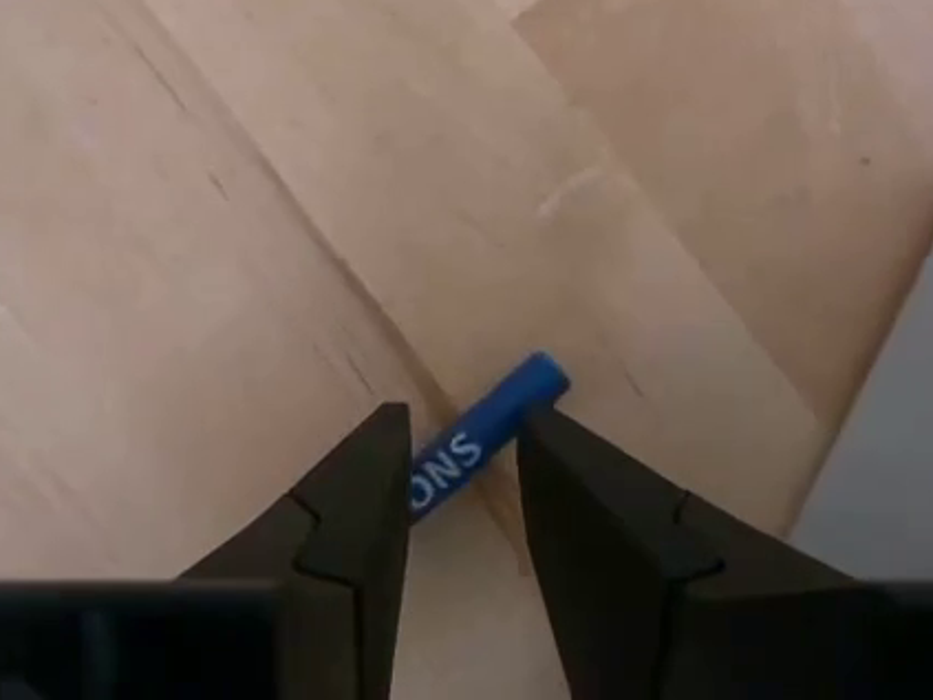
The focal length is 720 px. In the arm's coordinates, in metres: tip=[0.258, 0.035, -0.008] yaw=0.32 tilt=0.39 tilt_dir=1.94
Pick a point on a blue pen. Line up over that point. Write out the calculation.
Blue pen: pixel (459, 453)
Spot straight below the gripper: (478, 430)
Offset right in the image ≈ -0.003 m
Offset up in the image ≈ -0.003 m
Image right, in the arm's axes = (cos(yaw), sin(yaw)) = (cos(0.32), sin(0.32)) = (0.949, 0.315)
Image up, in the arm's axes = (-sin(yaw), cos(yaw)) = (-0.315, 0.949)
Move = offset right * image right + offset up * image up = -0.003 * (0.949, 0.315) + (-0.003) * (-0.315, 0.949) = (-0.002, -0.004) m
New position = tip + move = (0.258, 0.035) + (-0.002, -0.004) = (0.256, 0.031) m
Distance to move = sqrt((-0.002)^2 + (-0.004)^2) = 0.004 m
Lined up before the move (within 0.02 m)? 0.004 < 0.02, so yes
